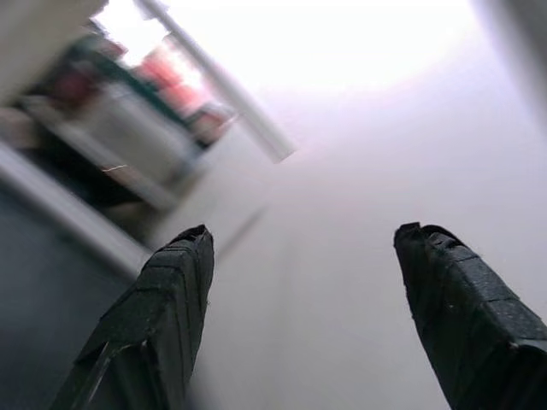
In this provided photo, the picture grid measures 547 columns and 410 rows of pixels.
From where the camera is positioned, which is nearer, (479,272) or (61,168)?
(479,272)

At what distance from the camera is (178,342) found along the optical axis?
0.071 meters

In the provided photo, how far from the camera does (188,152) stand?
88.9cm

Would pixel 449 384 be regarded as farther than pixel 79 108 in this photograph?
No

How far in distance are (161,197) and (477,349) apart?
88.2 centimetres

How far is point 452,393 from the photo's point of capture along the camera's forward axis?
7.2 centimetres

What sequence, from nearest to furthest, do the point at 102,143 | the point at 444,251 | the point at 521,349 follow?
the point at 521,349
the point at 444,251
the point at 102,143

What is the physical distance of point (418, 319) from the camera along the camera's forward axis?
87mm

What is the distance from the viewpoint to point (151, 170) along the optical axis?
0.870m

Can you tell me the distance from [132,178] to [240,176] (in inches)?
10.49

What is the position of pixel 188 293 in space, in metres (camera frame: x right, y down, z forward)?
(-0.020, 0.022, 0.079)

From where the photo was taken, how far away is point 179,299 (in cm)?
7.3

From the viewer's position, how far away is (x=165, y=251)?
0.086 metres

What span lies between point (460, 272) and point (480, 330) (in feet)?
0.042

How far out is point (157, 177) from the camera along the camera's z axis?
881 millimetres

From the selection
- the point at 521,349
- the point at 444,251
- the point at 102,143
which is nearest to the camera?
the point at 521,349

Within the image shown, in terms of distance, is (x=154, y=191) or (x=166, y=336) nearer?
(x=166, y=336)

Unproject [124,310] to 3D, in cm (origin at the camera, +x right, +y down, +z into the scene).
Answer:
(-2.9, 2.1, 6.5)

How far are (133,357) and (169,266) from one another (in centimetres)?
2.2

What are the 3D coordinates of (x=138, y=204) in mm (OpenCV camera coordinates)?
(-357, 13, 902)

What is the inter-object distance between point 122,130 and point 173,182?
176 mm

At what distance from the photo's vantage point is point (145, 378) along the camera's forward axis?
62 mm

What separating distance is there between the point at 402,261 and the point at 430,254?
0.048ft
